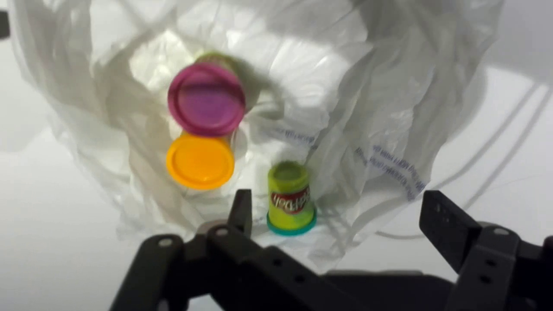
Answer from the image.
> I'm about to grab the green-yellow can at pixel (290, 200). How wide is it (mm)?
40 millimetres.
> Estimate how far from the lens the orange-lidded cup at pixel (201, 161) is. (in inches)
9.4 inches.
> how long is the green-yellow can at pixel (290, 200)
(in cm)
7.2 centimetres.
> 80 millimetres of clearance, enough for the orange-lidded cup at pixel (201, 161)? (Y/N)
Y.
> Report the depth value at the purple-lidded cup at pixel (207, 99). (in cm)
21.1 centimetres.
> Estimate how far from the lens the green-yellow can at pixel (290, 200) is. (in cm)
29.4 centimetres.
